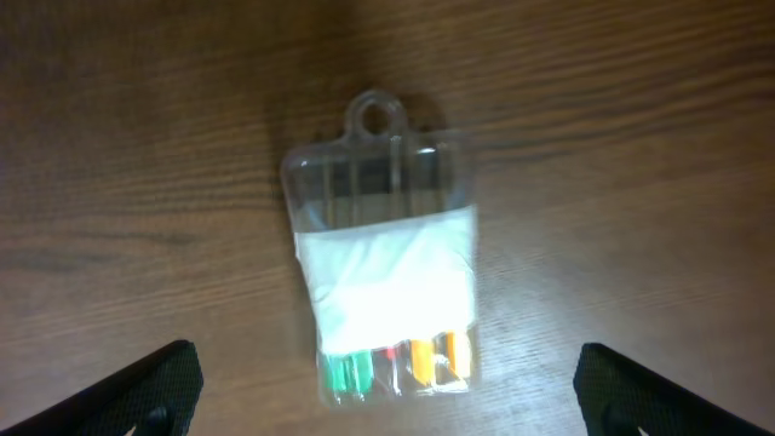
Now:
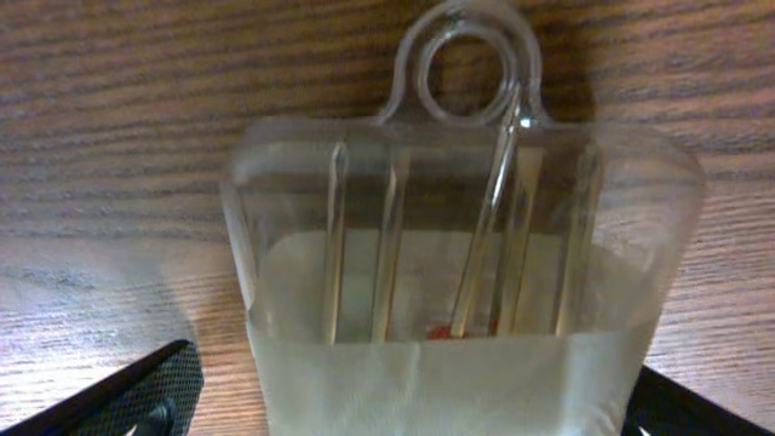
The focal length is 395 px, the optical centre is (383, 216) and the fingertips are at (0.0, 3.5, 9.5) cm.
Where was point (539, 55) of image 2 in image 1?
[407, 111]
